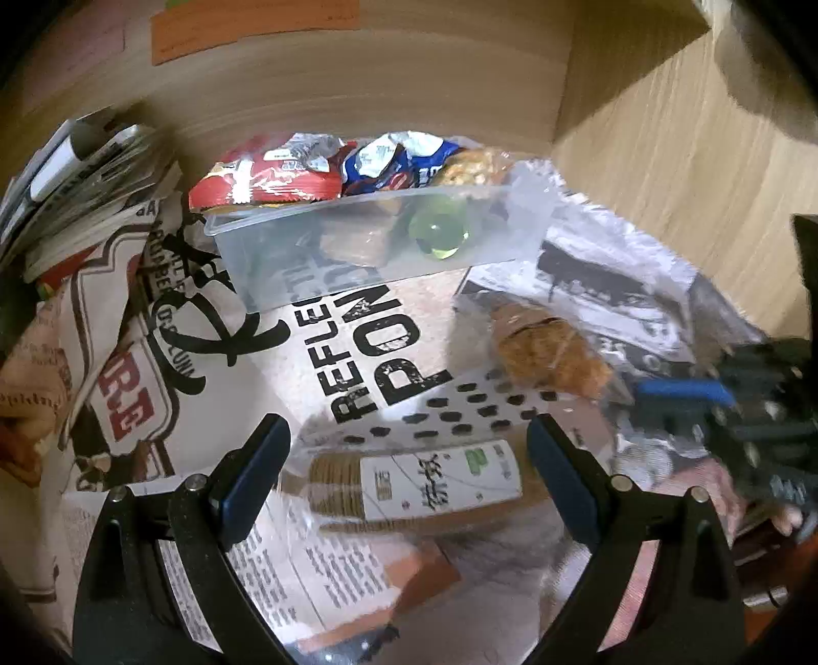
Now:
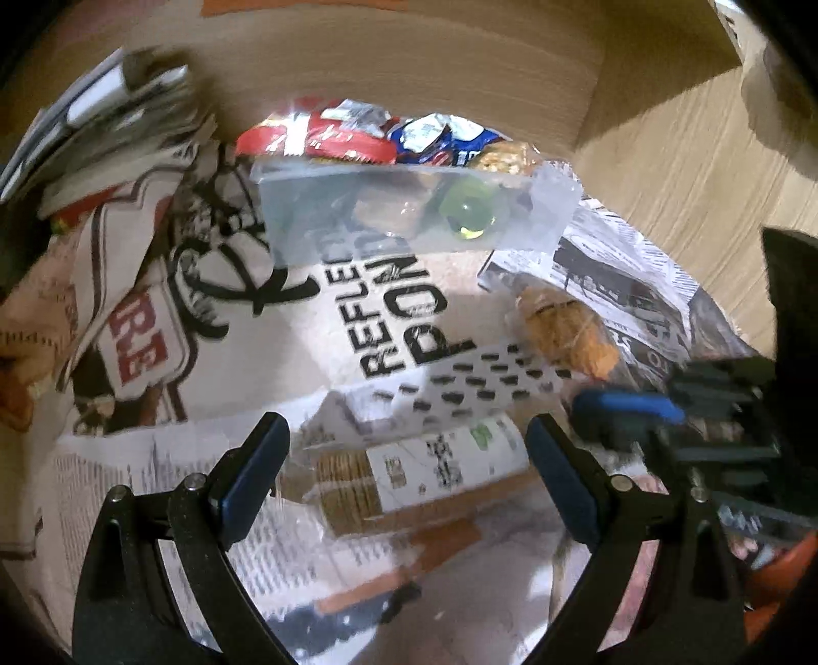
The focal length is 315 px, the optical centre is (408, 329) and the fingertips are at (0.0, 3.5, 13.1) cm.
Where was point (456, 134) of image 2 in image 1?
[414, 151]
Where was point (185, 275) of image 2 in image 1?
[162, 330]
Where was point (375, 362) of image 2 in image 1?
[346, 405]
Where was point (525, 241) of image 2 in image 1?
[505, 251]
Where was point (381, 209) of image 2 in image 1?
[347, 241]
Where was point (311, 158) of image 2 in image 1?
[259, 204]
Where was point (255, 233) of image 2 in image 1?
[229, 279]
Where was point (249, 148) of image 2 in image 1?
[199, 201]
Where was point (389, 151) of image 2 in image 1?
[335, 185]
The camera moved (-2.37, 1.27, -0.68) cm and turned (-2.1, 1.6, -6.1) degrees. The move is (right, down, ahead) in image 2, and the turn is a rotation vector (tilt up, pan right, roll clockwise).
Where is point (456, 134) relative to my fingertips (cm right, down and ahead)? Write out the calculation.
In image 1: (414, 151)
Lens distortion: too large to triangulate
Depth ≈ 20.8 cm
Right of the camera ≈ 3.8 cm
Down from the camera ≈ -15.1 cm
From the fingertips = (right, down, depth) − fingertips = (3.8, -15.1, 20.8) − (0.0, 3.5, 13.1) = (3.8, -18.6, 7.7) cm
Between the fingers? no
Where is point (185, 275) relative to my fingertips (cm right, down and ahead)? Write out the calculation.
In image 1: (162, 330)
Lens distortion: too large to triangulate
Depth ≈ 17.7 cm
Right of the camera ≈ -15.5 cm
Down from the camera ≈ -3.8 cm
From the fingertips = (right, down, depth) − fingertips = (-15.5, -3.8, 17.7) − (0.0, 3.5, 13.1) = (-15.5, -7.3, 4.6) cm
Between the fingers? no
